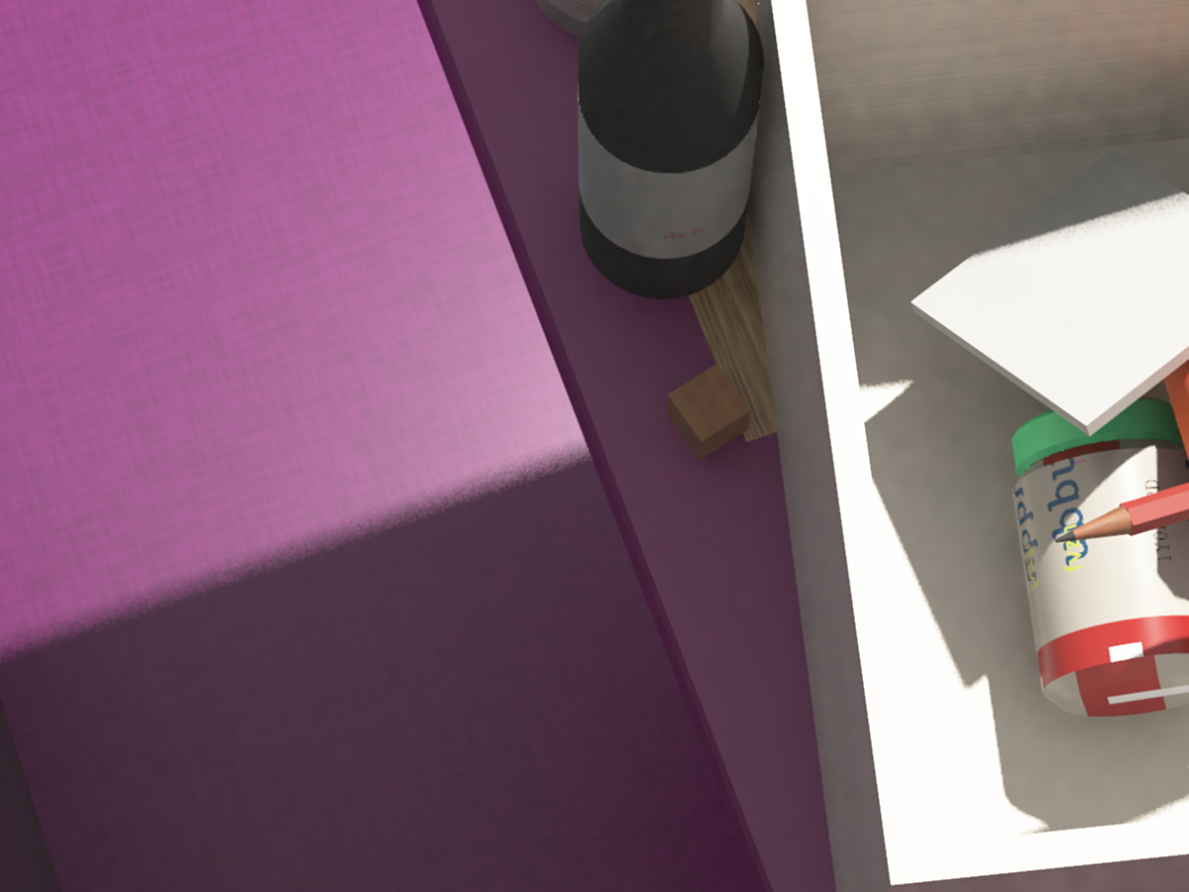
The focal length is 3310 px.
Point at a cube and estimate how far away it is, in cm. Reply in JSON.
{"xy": [707, 411], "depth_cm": 115.1}
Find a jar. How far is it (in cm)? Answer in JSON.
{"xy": [1105, 585], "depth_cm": 108.5}
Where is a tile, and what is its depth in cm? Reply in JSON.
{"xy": [1079, 293], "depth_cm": 110.3}
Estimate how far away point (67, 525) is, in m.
1.941
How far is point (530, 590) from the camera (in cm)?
192.9
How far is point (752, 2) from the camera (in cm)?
122.3
